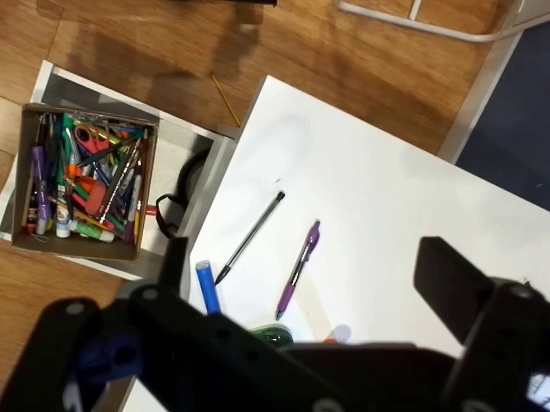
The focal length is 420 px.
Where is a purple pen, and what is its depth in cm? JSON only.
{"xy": [314, 235], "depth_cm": 54.0}
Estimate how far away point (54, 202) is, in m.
0.71
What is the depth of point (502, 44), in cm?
125.8
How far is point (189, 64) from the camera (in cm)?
119.0
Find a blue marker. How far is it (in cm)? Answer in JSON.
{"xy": [204, 265], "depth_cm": 53.1}
